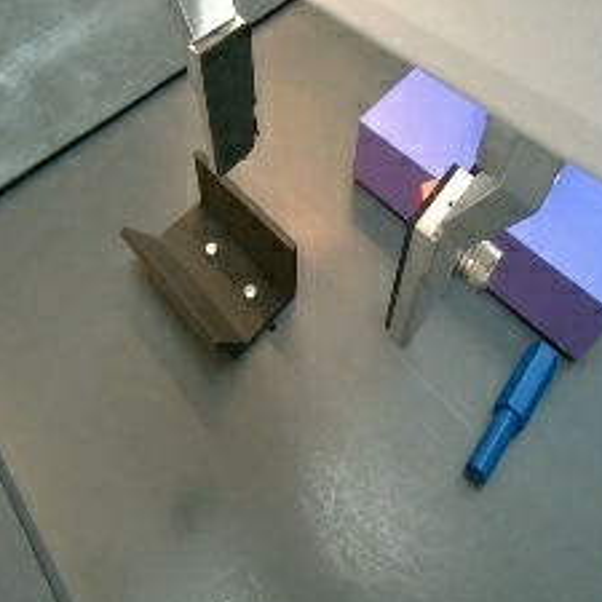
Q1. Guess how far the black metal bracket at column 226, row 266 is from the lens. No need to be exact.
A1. Around 363mm

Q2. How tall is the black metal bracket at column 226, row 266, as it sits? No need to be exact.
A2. Around 47mm

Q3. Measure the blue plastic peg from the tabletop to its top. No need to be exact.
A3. Around 21mm

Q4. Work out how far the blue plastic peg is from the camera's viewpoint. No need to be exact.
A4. Around 302mm

